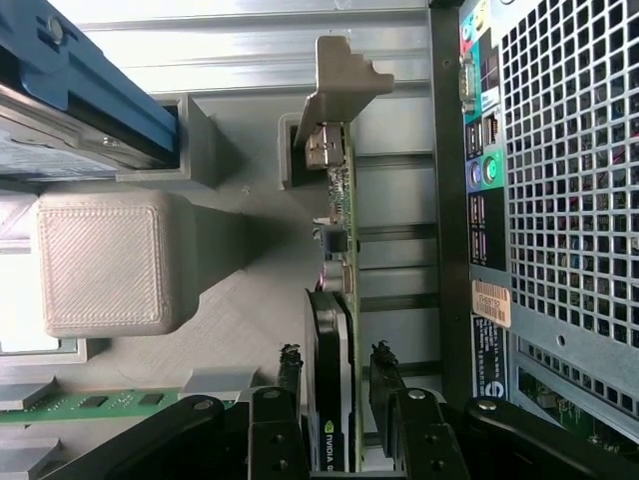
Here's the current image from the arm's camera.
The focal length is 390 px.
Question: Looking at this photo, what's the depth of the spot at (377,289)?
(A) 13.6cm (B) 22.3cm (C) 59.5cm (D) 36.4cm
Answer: (B) 22.3cm

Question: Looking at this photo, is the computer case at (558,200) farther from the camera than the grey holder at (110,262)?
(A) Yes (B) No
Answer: (A) Yes

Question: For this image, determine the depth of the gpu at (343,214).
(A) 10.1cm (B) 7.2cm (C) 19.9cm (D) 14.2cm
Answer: (D) 14.2cm

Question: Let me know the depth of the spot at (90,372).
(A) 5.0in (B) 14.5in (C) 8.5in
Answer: (C) 8.5in

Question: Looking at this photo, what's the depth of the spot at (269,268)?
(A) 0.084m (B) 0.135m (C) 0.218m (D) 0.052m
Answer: (C) 0.218m

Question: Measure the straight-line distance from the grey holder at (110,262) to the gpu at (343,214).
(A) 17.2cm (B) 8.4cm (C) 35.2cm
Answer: (B) 8.4cm

